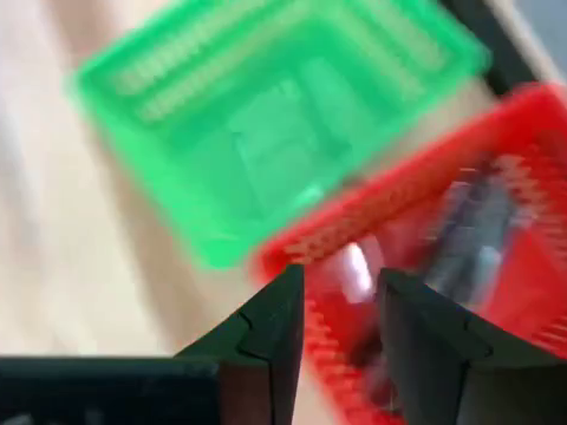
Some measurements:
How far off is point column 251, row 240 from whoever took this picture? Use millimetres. 159 mm.
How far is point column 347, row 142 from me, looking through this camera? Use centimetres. 22.2 cm.
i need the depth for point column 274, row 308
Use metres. 0.077 m.
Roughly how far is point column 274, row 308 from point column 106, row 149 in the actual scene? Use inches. 7.7 in.
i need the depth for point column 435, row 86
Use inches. 6.9 in.
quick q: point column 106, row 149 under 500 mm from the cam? Yep.
